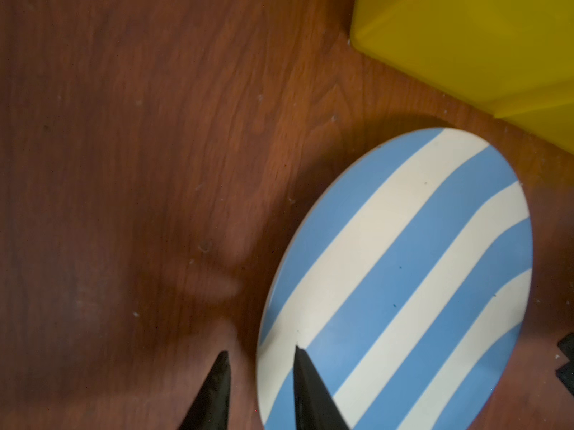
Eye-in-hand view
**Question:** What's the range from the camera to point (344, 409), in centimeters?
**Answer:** ~13.6 cm

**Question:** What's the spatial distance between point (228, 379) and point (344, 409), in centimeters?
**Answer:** ~9.1 cm

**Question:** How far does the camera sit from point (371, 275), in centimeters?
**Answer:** ~13.0 cm

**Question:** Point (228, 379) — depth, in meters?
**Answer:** ~0.079 m

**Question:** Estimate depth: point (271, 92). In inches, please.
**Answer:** ~4.2 in

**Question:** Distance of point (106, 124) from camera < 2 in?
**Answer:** no

